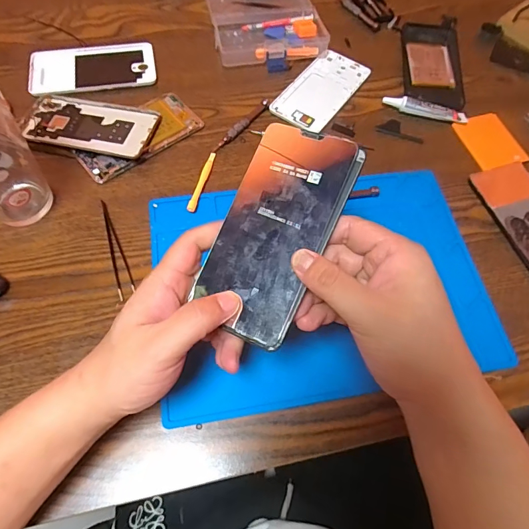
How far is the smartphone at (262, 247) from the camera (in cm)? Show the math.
Edge pixels: (324, 135), (233, 335)
True size across the view ≈ 15.1 cm
Size in pixels = √((324 − 233)² + (335 − 135)²) = 220 px
Focal length ≈ 400 px
Depth = focal length × true size ÷ size in pixels = 400 × 15.1 ÷ 220 = 27.5 cm
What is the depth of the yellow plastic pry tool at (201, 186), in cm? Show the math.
Edge pixels: (213, 152), (189, 212)
True size across the view ≈ 7.0 cm
Size in pixels = √((213 − 189)² + (212 − 152)²) = 65 px
Depth = focal length × true size ÷ size in pixels = 400 × 7.0 ÷ 65 = 43.1 cm
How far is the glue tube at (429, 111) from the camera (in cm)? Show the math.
Edge pixels: (381, 99), (467, 118)
True size across the view ≈ 10.9 cm
Size in pixels = √((467 − 381)² + (118 − 99)²) = 88 px
Depth = focal length × true size ÷ size in pixels = 400 × 10.9 ÷ 88 = 49.5 cm
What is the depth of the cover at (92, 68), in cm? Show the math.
Edge pixels: (28, 74), (154, 63)
True size across the view ≈ 16.2 cm
Size in pixels = √((154 − 28)² + (74 − 63)²) = 126 px
Depth = focal length × true size ÷ size in pixels = 400 × 16.2 ÷ 126 = 51.4 cm
